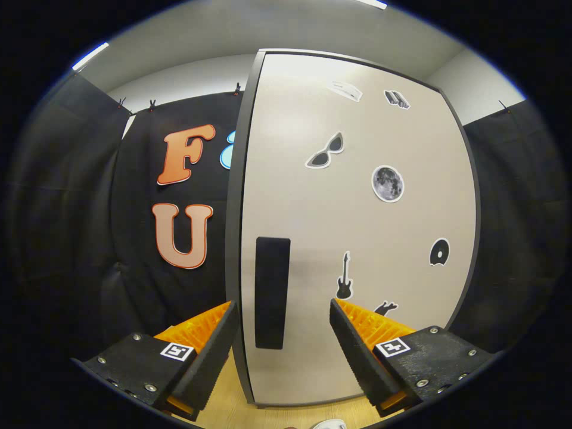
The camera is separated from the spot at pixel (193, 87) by 847 millimeters.
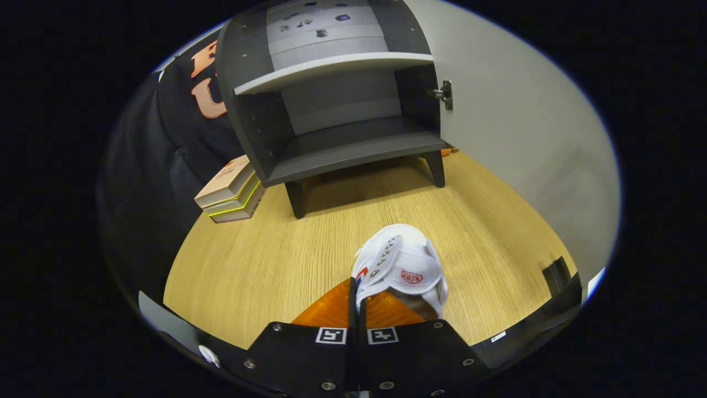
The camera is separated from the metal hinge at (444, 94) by 215 millimeters.
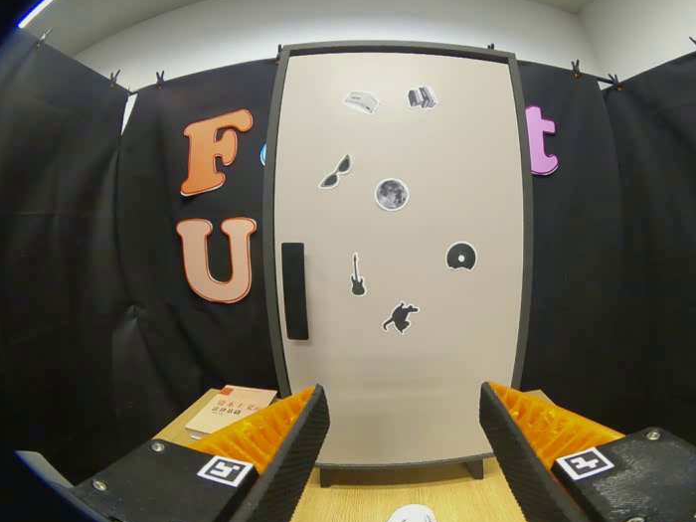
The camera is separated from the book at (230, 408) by 689 millimeters.
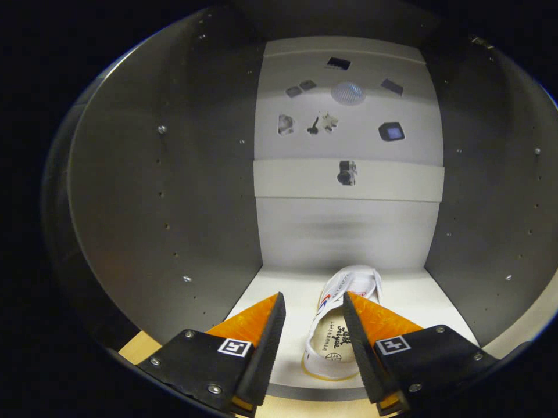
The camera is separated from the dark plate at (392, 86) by 233 millimeters.
